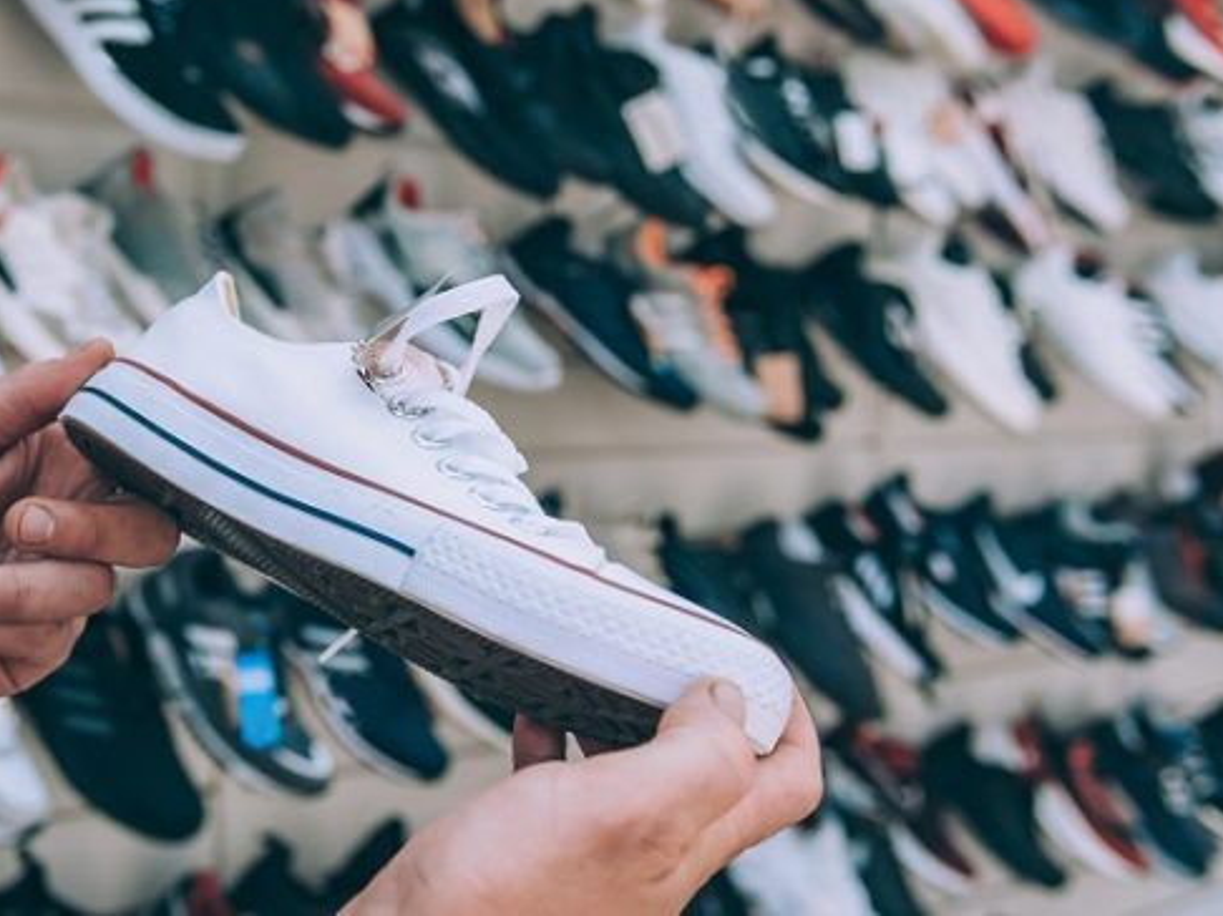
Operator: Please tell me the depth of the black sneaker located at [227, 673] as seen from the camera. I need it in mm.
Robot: about 2266 millimeters
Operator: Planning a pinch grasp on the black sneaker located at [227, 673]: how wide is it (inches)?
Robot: about 4.0 inches
